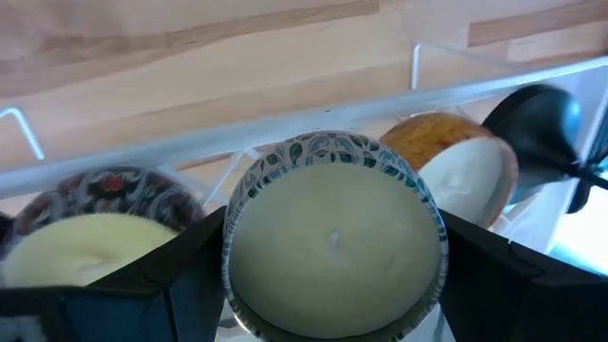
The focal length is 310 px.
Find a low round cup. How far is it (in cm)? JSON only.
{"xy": [463, 161], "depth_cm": 12.9}
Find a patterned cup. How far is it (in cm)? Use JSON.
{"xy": [294, 194], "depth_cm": 8.6}
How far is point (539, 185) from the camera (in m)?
0.168
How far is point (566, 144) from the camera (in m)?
0.160
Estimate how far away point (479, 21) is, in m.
0.296
